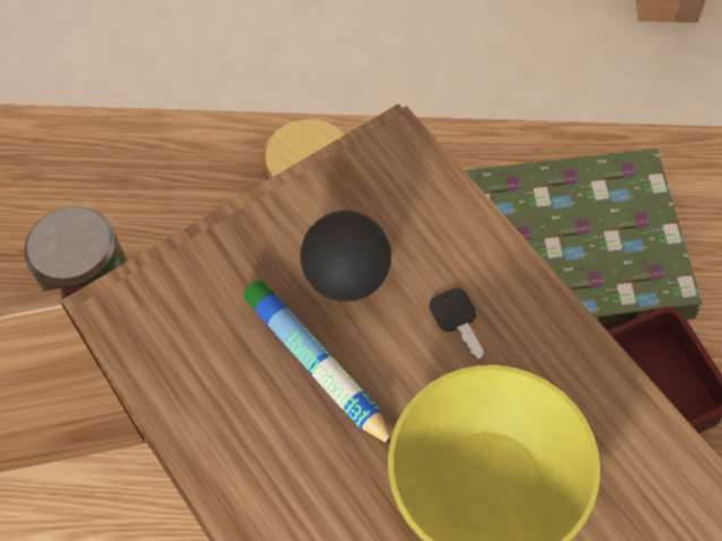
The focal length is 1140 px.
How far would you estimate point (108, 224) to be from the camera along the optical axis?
0.93 metres

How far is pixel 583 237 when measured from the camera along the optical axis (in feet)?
3.28

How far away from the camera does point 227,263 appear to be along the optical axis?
29.03 inches

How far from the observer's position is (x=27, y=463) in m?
0.94

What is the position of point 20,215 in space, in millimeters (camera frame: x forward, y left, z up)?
(1069, 318, 51)

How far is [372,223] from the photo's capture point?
0.69m

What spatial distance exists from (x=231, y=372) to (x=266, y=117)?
1.521 feet

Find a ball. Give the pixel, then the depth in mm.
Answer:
(345, 256), 676 mm

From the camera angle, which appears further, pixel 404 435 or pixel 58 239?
pixel 58 239

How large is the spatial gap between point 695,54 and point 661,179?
1193 mm

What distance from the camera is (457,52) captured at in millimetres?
2140

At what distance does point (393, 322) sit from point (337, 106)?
1418 mm

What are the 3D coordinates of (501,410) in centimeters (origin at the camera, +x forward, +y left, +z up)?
(66.8, -8.3, -8.3)

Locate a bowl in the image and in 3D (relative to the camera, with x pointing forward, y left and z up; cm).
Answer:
(493,459), at (66.4, -7.8, -11.1)

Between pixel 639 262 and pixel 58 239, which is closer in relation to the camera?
pixel 58 239

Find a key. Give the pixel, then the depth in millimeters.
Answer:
(456, 317), 710 millimeters

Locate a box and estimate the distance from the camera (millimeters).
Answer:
(601, 230), 1003 millimeters

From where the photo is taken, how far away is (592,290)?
97.6 cm

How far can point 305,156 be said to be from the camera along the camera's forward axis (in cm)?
104.7

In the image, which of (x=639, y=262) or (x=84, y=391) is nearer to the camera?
(x=84, y=391)

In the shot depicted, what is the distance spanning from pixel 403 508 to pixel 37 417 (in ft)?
1.21
